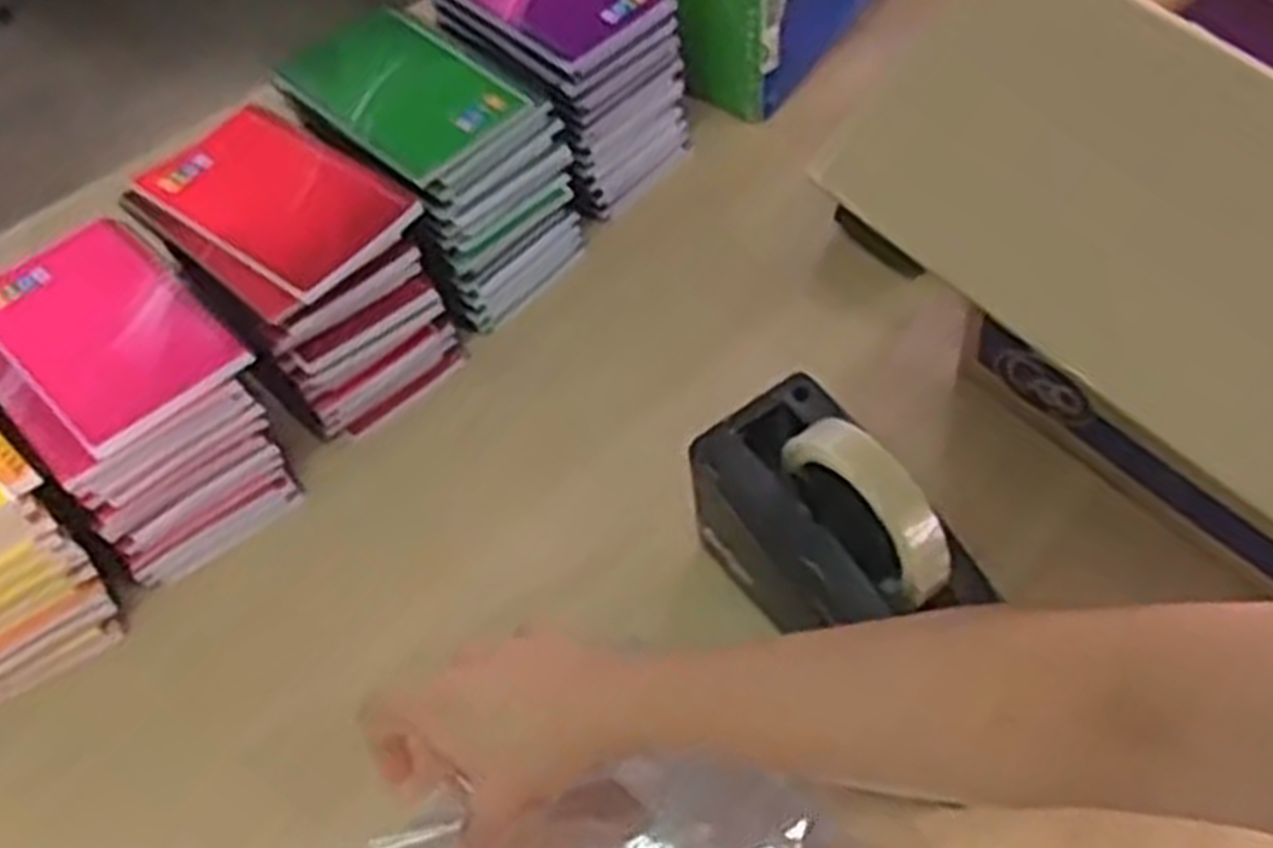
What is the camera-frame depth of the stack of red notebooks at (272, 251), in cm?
71.1
